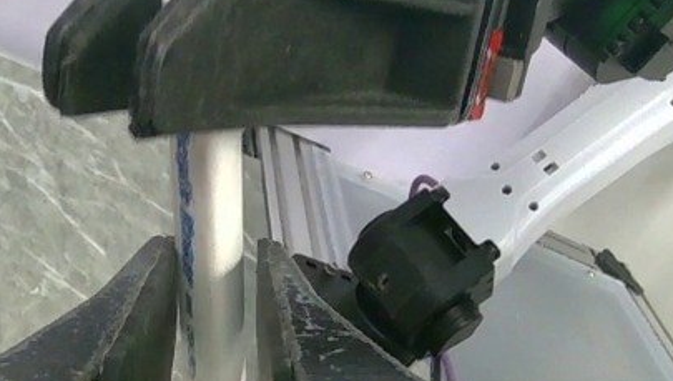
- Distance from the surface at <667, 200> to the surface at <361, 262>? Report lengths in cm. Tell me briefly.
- 78.6 cm
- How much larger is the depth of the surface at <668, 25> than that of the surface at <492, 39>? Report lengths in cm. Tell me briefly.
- About 10.8 cm further away.
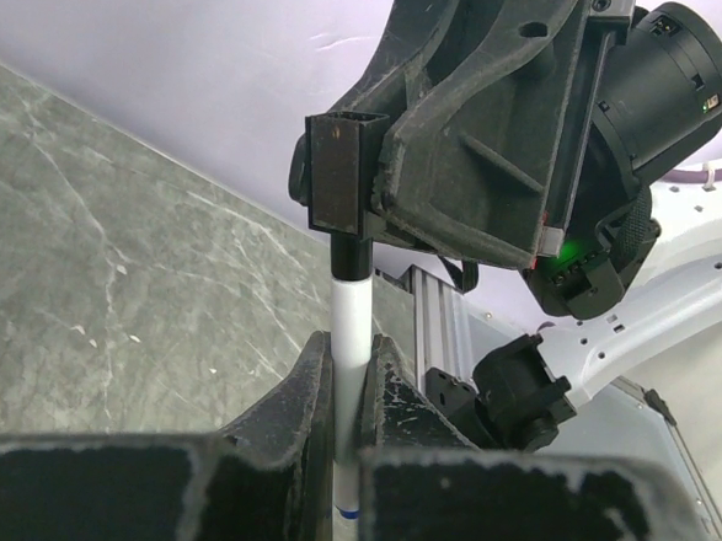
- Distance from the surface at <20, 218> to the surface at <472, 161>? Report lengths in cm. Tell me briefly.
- 44.7 cm
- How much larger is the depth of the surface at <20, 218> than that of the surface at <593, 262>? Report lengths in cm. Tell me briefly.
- About 18.0 cm further away.
